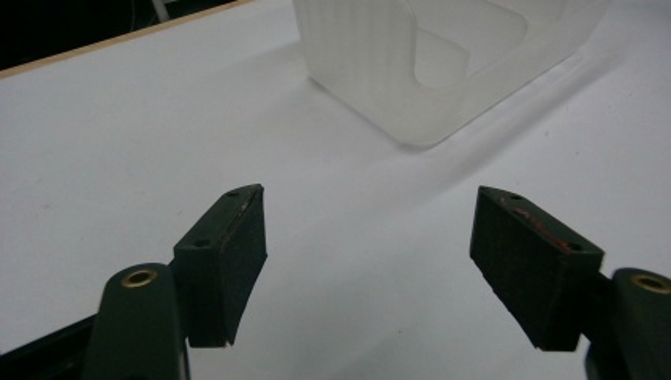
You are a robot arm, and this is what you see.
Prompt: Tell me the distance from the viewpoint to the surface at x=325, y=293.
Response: ~0.166 m

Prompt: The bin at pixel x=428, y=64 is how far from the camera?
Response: ~0.197 m

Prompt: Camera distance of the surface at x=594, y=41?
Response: ~0.305 m

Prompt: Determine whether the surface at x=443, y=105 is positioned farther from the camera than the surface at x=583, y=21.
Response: nope

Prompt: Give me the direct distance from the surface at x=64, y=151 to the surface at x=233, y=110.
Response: ~0.118 m

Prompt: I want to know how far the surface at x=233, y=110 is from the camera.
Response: ~0.258 m

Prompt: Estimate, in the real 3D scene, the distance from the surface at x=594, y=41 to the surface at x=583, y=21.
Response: ~0.077 m

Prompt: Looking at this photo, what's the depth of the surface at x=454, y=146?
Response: ~0.226 m

